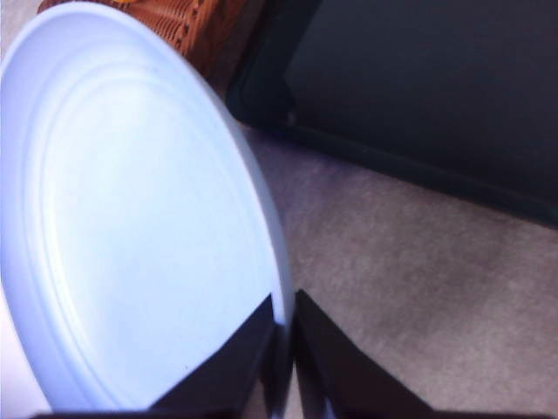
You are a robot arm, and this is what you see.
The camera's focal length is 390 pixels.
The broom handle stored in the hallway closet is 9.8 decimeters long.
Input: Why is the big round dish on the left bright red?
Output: It's not red; it's pale bluish-white.
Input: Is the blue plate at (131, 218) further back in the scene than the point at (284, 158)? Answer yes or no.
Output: No
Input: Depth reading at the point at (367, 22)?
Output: 272 millimeters
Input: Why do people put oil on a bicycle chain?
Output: Oil reduces friction and wear and helps keep the chain from rusting.
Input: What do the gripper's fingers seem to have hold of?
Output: The rim of a plate.
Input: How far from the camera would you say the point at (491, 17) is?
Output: 236 millimeters
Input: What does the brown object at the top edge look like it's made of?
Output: Woven wicker or something similar.
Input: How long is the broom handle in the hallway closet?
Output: The broom handle is 9.8 decimeters long.
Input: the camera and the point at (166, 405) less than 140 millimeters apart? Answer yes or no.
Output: Yes
